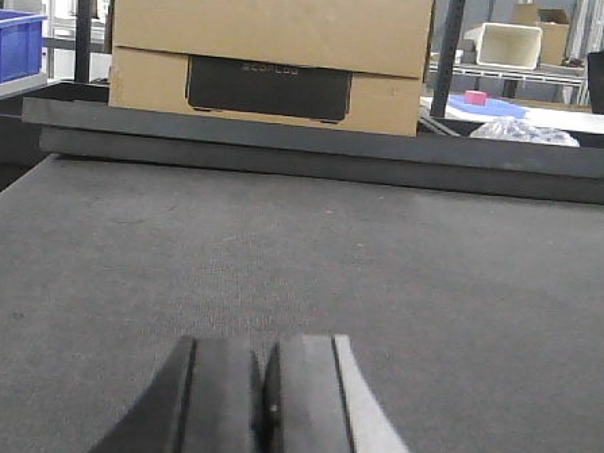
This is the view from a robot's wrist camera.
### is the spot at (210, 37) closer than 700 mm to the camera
No

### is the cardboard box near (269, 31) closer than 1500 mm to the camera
Yes

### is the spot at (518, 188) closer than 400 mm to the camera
No

